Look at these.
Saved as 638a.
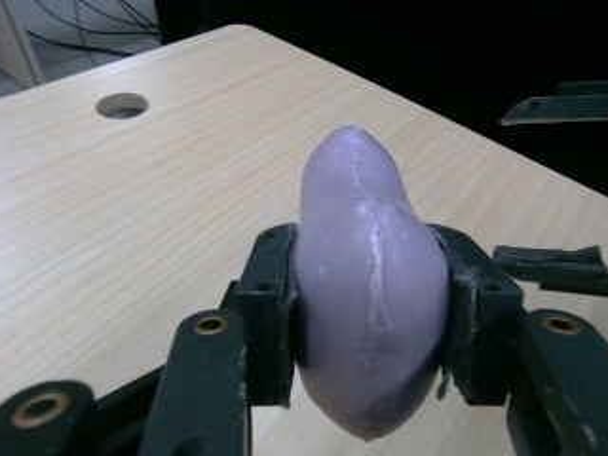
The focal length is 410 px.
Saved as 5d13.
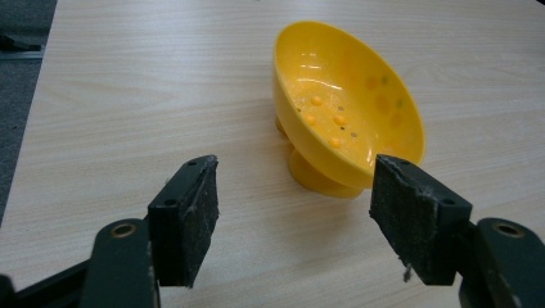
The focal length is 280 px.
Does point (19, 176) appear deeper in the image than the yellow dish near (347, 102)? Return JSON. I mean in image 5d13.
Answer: {"value": false}
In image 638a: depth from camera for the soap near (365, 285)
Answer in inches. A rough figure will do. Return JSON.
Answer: {"value_in": 3}
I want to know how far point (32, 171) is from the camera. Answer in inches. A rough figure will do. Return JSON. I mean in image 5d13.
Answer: {"value_in": 6}
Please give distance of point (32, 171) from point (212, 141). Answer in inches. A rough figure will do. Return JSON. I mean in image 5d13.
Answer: {"value_in": 4}
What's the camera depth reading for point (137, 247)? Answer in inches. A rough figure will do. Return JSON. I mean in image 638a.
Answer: {"value_in": 12}
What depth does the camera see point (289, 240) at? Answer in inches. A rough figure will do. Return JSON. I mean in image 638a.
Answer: {"value_in": 4}
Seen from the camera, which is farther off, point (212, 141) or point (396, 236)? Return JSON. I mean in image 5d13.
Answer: {"value": "point (212, 141)"}
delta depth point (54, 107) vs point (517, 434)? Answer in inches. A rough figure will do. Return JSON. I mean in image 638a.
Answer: {"value_in": 14}
